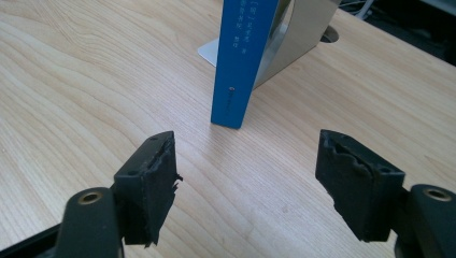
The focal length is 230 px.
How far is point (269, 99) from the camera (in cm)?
23.9
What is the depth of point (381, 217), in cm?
6.9
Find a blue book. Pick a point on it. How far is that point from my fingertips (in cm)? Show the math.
Where the fingertips would meet: at (246, 142), depth ~ 11.2 cm
Blue book: at (247, 15), depth ~ 12.7 cm
Ahead = object depth - fingertip depth = 12.7 - 11.2 = 1.5 cm
Right of the fingertips ~ 0.2 cm
Down from the fingertips ~ -6.9 cm
Total distance = sqrt(ahead**2 + right**2 + down**2) = sqrt(1.5**2 + 0.2**2 + (-6.9)**2) = 7.1 cm
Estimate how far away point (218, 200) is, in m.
0.177
